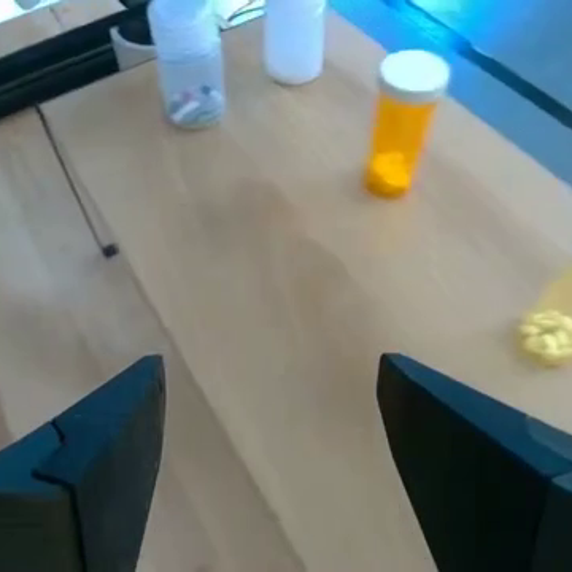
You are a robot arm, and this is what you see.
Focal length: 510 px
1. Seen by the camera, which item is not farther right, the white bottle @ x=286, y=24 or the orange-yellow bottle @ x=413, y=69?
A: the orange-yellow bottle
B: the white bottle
B: the white bottle
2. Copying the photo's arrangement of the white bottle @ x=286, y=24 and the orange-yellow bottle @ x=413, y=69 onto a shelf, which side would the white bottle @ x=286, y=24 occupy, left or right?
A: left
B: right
A: left
